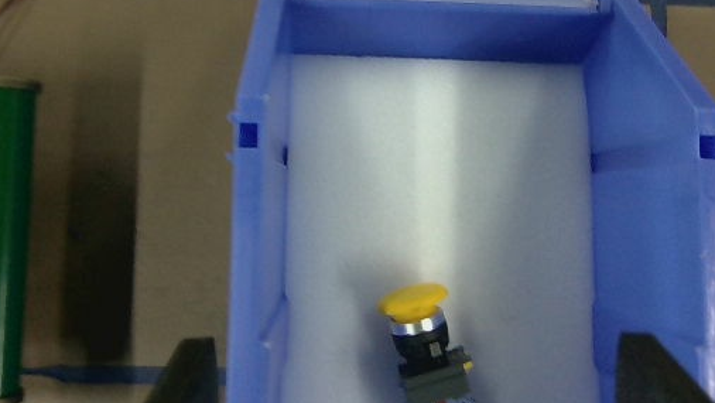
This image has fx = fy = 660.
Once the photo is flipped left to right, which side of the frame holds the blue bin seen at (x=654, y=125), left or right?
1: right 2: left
2
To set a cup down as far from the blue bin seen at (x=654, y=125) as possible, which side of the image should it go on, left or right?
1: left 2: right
1
